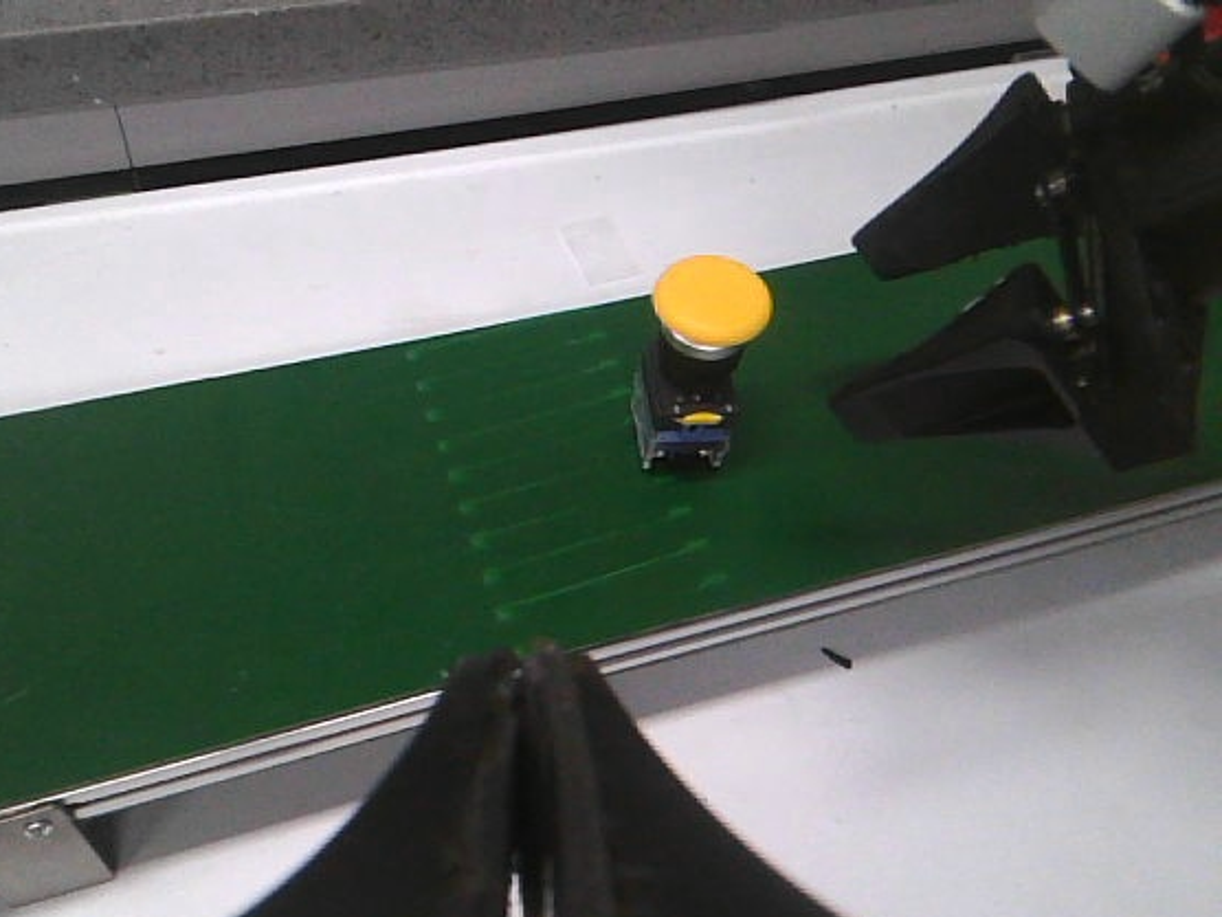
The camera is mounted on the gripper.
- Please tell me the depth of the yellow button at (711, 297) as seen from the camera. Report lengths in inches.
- 13.4 inches
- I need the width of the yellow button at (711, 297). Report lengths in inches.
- 1.4 inches
